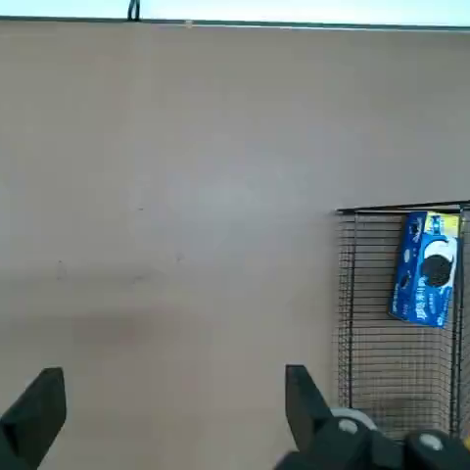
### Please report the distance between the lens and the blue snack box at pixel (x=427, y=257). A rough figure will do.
58 cm.

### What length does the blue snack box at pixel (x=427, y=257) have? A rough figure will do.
17 cm or so.

